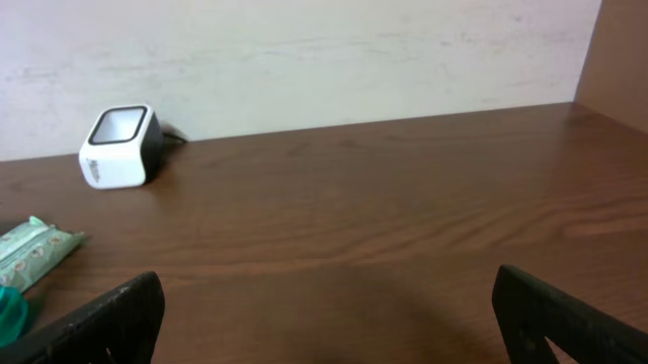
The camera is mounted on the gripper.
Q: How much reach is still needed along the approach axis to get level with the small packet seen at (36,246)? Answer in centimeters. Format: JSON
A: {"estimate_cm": 20.4}
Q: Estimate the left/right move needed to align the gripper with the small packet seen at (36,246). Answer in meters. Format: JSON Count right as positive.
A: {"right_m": -0.295}
